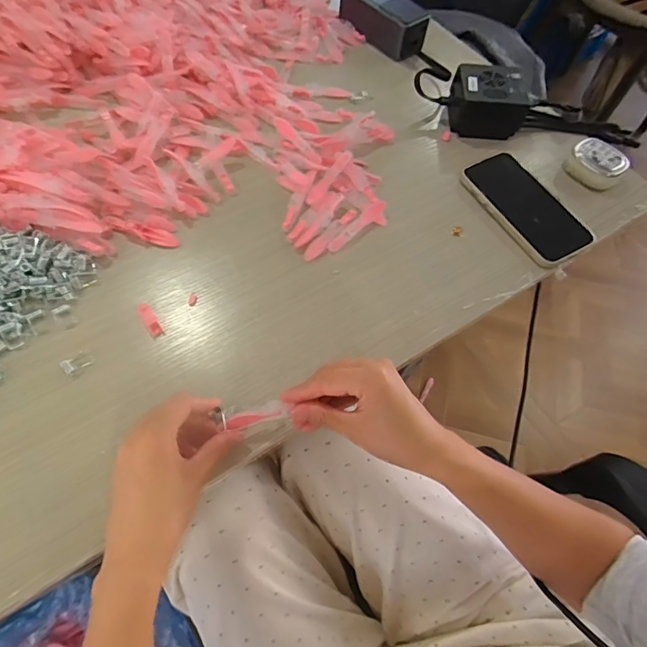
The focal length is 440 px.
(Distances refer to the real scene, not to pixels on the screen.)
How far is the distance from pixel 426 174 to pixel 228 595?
1.502 ft

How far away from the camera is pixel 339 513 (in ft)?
1.364

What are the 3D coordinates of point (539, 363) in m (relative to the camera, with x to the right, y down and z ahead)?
(0.583, 0.106, 1.209)

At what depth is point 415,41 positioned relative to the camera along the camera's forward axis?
0.582 m

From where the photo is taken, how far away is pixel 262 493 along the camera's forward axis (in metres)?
0.397

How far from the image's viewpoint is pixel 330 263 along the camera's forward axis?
0.436 m

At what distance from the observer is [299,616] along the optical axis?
0.383 metres

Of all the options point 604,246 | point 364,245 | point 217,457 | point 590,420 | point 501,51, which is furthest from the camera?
point 604,246

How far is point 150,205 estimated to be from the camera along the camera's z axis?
1.450ft

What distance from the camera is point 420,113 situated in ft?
1.792

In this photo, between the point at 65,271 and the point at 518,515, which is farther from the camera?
the point at 65,271

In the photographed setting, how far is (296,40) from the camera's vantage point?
58.4 cm

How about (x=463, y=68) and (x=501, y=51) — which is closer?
(x=463, y=68)

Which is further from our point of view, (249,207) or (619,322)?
(619,322)

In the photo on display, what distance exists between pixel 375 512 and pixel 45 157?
484 millimetres

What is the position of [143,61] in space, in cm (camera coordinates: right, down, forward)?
(-21.8, -31.8, 52.0)

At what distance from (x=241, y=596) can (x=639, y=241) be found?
1.728 metres

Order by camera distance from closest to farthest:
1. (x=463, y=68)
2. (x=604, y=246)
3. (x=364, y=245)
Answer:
(x=364, y=245) → (x=463, y=68) → (x=604, y=246)

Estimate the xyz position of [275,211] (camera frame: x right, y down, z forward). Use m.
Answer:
(-0.052, -0.119, 0.462)

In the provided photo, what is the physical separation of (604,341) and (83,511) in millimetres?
1379

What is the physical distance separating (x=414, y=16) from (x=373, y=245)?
341mm

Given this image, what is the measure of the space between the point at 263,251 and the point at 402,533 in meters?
0.300

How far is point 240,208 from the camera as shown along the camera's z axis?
46.5cm
